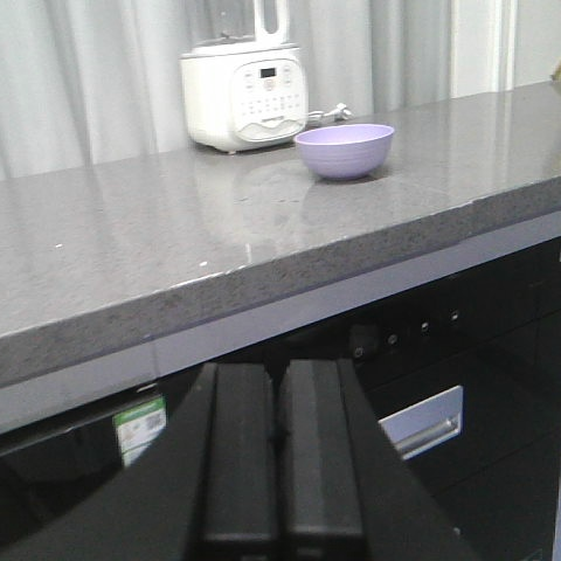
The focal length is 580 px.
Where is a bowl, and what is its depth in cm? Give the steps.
Pixel: (343, 151)
Opposite edges: (299, 151), (387, 151)
Apparent size = 387 - 299 = 88 px
Actual size ≈ 11.5 cm
Distance = focal length · actual size / apparent size = 580 · 11.5 / 88 = 75.8 cm
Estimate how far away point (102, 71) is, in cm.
104.0
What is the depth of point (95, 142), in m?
1.070
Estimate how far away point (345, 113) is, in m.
1.256
